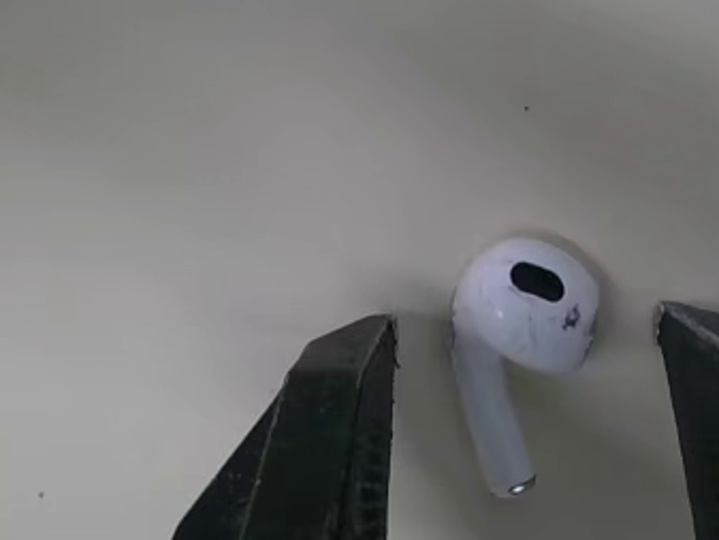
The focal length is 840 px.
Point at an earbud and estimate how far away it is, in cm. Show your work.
Location: (525, 306)
Edges: (473, 438), (553, 245)
Span in the image = sqrt((553 - 473)**2 + (438 - 245)**2) = 209 px
Real span ~ 2.7 cm
Depth = focal length * real span / span in the image = 840 * 2.7 / 209 = 10.9 cm
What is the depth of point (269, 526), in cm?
6.4
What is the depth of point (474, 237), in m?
0.108
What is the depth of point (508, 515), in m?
0.107
